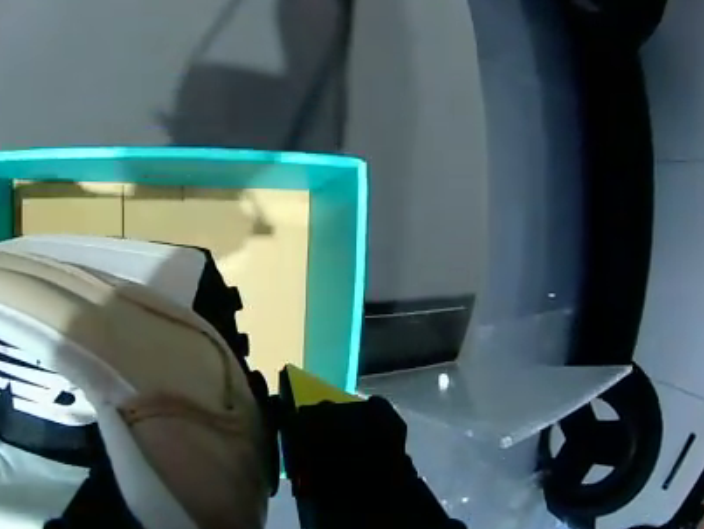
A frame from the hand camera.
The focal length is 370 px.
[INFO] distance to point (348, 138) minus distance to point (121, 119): 0.112 m
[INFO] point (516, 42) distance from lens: 1.568 m
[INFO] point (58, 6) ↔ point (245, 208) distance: 0.370 m
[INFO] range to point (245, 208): 0.399 m
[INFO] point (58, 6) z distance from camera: 0.261 m
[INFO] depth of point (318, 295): 0.405 m
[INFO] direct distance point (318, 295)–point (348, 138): 0.196 m
